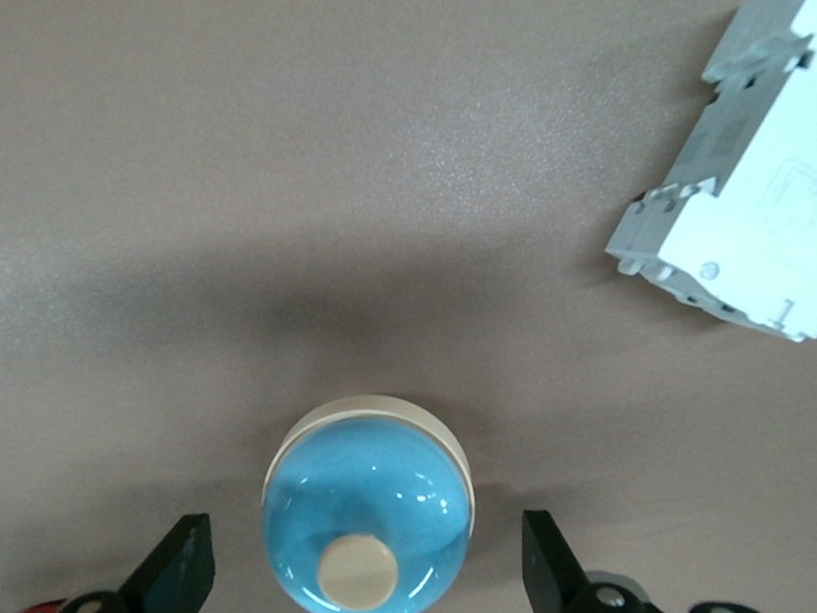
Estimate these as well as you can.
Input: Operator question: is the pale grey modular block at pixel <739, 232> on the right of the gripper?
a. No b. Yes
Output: b
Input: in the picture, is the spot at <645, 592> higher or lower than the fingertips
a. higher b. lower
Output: b
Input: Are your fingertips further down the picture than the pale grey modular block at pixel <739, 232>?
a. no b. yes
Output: b
